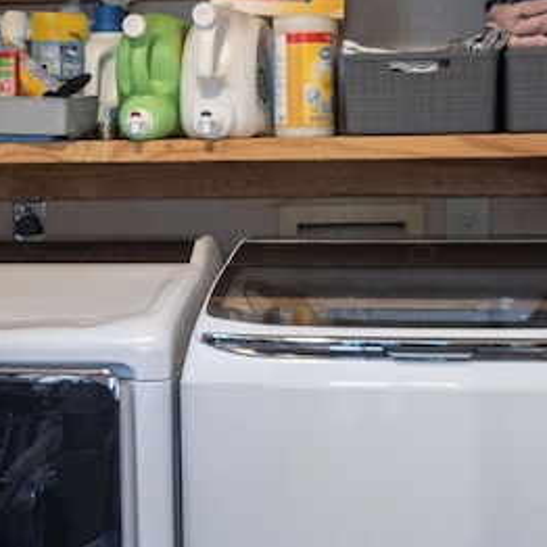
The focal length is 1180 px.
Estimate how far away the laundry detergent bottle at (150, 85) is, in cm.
196.5
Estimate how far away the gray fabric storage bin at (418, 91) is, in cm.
184.9
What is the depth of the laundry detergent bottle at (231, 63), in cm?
190.5
